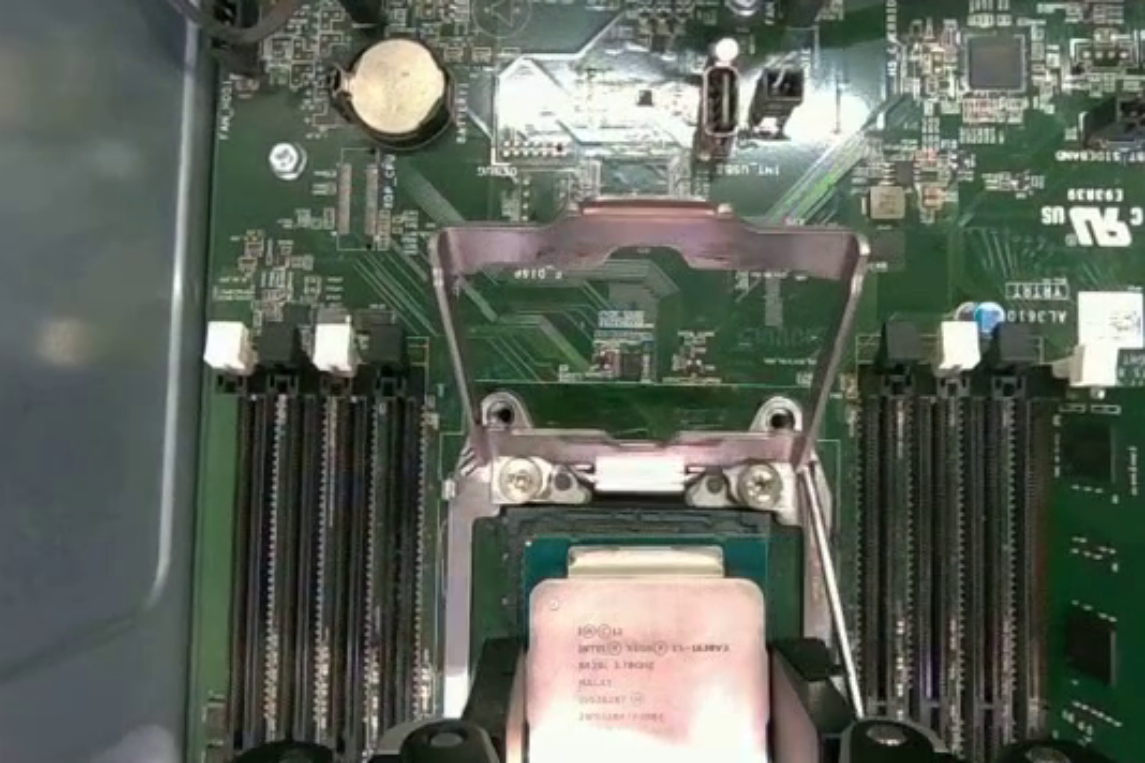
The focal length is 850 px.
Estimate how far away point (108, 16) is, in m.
0.146
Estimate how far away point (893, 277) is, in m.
0.172
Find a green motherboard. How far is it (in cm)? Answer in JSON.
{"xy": [1053, 153], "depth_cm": 17.3}
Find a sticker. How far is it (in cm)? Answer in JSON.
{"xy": [1109, 313], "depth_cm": 17.0}
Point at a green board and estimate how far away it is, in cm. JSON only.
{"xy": [938, 142], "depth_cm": 17.4}
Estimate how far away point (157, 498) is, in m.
0.164
